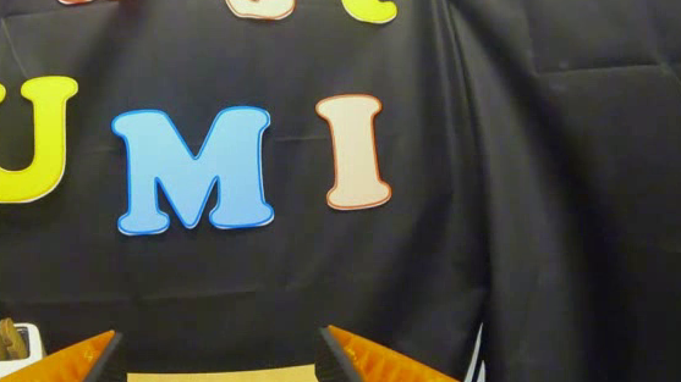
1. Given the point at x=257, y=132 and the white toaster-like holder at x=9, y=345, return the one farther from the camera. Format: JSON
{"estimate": "point at x=257, y=132"}
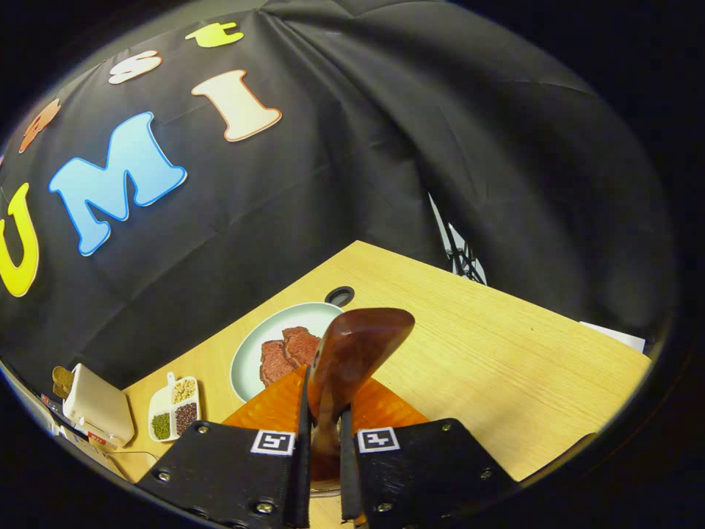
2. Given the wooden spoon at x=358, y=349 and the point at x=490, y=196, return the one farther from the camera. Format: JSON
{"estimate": "point at x=490, y=196"}
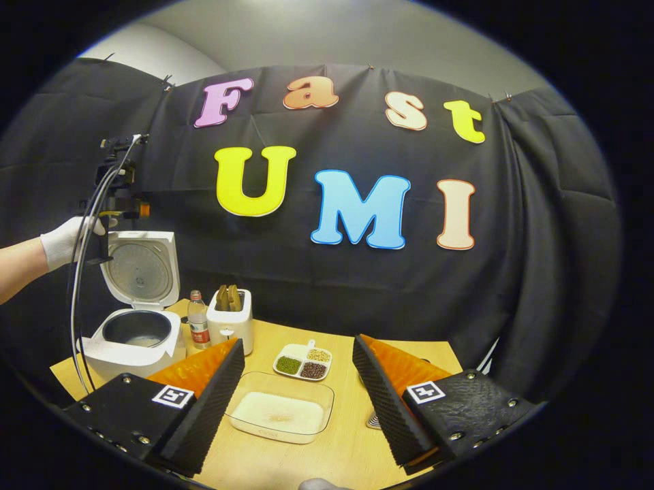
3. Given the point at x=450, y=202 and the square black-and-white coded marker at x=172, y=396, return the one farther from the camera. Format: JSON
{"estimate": "point at x=450, y=202"}
